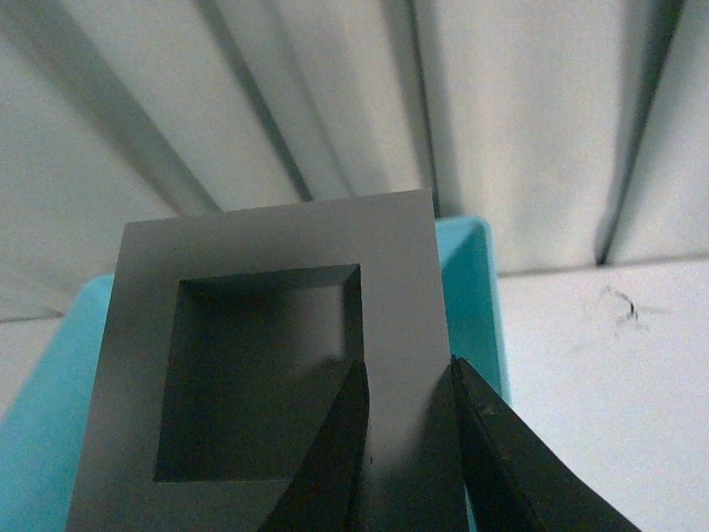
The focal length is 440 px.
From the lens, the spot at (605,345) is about 306 mm away.
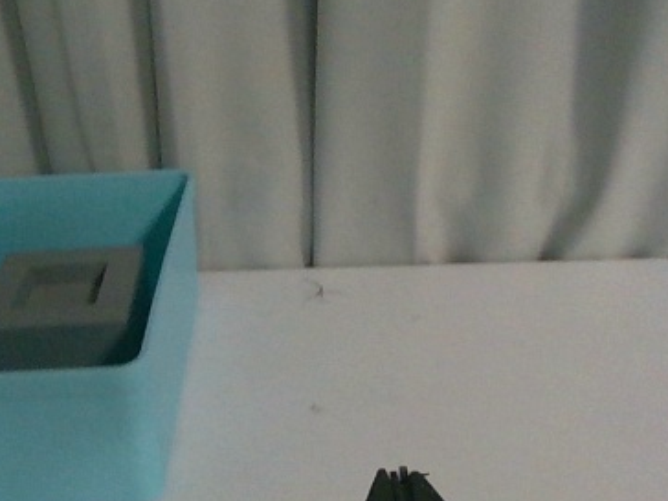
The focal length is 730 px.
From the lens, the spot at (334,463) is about 425 mm away.
